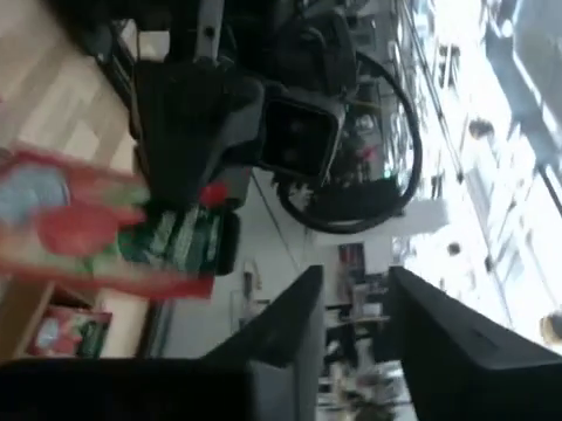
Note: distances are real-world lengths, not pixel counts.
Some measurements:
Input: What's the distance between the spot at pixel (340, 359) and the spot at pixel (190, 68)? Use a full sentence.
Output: The segment joining the spot at pixel (340, 359) and the spot at pixel (190, 68) has a length of 329.2 centimeters.
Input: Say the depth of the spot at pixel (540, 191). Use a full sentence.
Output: The spot at pixel (540, 191) sits 327.5 centimeters from the camera.
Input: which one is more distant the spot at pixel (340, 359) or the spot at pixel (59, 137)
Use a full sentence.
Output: Of the spot at pixel (340, 359) and the spot at pixel (59, 137), the more remote from the camera is the spot at pixel (340, 359).
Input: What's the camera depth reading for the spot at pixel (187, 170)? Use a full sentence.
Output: The distance between the lens and the spot at pixel (187, 170) is 15.3 centimeters.
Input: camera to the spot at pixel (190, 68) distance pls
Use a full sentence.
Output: Along the camera's viewing axis, the spot at pixel (190, 68) is 18.3 centimeters out.
